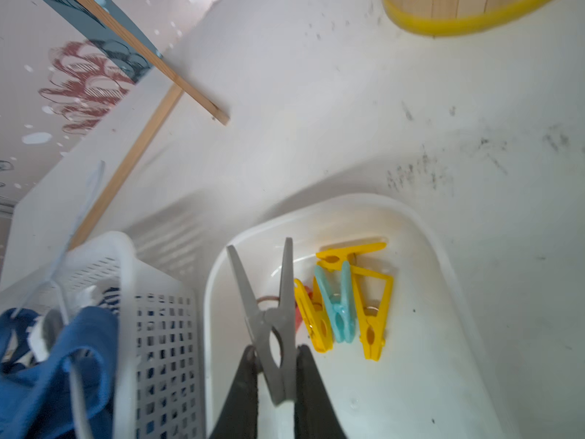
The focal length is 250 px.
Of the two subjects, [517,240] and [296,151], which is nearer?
[517,240]

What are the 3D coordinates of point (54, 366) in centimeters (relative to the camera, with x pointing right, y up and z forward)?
(-12.9, -7.4, 12.4)

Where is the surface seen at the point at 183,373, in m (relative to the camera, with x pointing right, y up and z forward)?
(-0.097, -0.127, 0.212)

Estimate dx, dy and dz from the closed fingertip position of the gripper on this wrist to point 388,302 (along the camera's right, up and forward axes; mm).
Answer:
(75, -6, 89)

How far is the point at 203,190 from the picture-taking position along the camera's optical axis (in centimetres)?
31.2

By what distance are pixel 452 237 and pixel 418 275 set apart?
35 millimetres

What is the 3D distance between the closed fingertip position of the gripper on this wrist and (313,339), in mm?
111

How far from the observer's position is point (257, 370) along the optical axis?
0.261ft

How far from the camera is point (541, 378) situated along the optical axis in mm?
150

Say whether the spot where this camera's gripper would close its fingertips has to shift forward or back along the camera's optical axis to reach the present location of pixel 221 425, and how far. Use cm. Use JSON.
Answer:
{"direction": "back", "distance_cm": 3.7}

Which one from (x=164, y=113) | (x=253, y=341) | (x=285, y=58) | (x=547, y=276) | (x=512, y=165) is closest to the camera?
(x=253, y=341)

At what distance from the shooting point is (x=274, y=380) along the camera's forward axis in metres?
0.078

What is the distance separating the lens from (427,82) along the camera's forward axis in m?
0.224

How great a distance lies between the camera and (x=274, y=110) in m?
0.293

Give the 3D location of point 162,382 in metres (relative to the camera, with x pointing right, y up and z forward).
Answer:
(-0.103, -0.120, 0.187)

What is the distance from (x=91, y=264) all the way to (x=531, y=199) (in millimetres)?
351

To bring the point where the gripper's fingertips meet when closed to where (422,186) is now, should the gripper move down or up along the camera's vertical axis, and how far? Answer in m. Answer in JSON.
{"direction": "up", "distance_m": 0.074}

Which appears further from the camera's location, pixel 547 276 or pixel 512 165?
pixel 512 165

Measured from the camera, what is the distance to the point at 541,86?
0.189 metres

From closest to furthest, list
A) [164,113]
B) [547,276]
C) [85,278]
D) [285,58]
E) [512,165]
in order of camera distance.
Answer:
[547,276]
[512,165]
[85,278]
[285,58]
[164,113]

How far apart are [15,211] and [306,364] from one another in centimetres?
92.4

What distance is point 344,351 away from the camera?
195mm

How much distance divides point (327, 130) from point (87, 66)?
1.757 feet

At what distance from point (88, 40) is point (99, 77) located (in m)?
0.065

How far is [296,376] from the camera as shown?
77 mm

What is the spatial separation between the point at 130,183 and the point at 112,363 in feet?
1.079

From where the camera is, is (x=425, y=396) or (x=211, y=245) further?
(x=211, y=245)
